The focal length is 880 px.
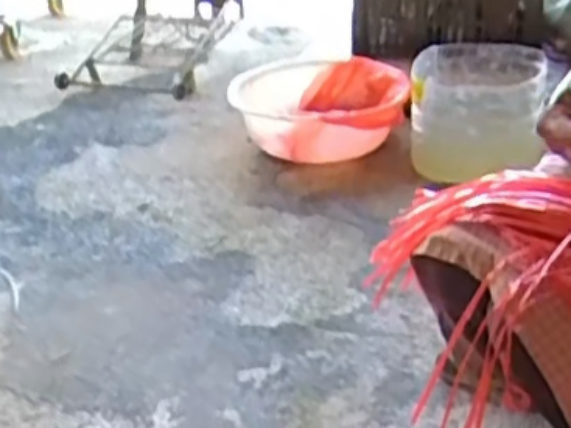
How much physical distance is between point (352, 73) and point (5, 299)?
2.806ft

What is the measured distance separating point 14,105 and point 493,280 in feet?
5.497

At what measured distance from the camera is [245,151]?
1705mm

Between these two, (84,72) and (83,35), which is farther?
(83,35)

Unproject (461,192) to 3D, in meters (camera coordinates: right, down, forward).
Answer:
(0.154, -0.019, 0.764)

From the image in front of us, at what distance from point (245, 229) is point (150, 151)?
40.1cm

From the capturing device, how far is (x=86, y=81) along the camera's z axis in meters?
2.060

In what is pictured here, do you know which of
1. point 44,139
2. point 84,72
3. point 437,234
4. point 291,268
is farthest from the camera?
point 84,72

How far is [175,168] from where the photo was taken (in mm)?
1701

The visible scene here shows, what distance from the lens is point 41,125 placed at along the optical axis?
192.1 cm

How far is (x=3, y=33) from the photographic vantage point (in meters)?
2.340

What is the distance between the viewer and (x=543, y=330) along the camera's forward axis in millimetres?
645

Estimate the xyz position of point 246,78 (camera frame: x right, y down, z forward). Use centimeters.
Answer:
(-7.8, -27.0, 175.7)

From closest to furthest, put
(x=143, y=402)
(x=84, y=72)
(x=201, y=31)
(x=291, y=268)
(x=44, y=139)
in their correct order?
(x=143, y=402), (x=291, y=268), (x=44, y=139), (x=84, y=72), (x=201, y=31)

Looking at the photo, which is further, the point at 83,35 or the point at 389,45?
the point at 83,35

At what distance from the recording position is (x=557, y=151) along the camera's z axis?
78.7 centimetres

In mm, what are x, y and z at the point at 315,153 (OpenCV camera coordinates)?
(56, -115, 1660)

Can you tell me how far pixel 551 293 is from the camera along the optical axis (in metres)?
0.656

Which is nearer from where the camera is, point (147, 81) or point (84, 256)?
point (84, 256)

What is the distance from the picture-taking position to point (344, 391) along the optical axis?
3.624ft

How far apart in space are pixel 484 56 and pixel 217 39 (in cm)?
78.9

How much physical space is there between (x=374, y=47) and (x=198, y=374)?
112.4cm

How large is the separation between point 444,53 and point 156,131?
2.048ft
